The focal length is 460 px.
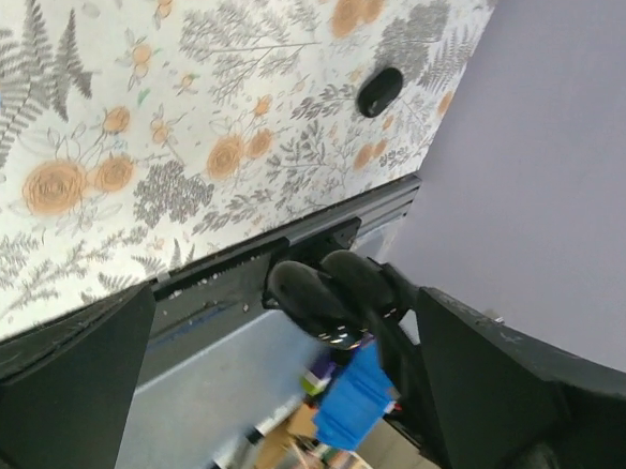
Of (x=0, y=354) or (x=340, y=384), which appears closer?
(x=0, y=354)

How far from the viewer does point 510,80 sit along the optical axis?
72.0 cm

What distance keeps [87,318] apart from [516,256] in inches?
31.37

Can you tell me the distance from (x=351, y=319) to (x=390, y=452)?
442.9 centimetres

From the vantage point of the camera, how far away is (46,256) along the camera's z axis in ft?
0.99

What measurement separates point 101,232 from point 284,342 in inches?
18.86

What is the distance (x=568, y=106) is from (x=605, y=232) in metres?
0.20

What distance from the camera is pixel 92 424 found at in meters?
0.10

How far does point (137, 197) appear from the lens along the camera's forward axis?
1.108ft

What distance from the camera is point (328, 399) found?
1.04 meters

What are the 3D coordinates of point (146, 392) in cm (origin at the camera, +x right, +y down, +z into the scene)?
(-18.4, 17.4, 49.7)

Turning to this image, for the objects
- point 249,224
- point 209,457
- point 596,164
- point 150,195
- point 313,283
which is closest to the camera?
point 313,283

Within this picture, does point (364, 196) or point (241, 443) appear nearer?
point (364, 196)

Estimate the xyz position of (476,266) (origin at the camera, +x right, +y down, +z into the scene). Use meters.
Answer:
(0.293, 0.057, 0.844)

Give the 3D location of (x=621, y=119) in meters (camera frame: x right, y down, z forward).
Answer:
(0.425, -0.159, 0.655)

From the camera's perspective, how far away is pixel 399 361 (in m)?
0.23

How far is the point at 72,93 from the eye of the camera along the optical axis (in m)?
0.26

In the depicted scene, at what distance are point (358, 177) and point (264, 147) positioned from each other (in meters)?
0.23

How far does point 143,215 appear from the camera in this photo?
352mm

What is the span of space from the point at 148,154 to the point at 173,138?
0.89 inches

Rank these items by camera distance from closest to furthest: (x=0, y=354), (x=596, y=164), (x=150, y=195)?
(x=0, y=354) < (x=150, y=195) < (x=596, y=164)

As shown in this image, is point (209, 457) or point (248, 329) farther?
point (209, 457)

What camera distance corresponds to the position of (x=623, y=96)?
2.120 feet
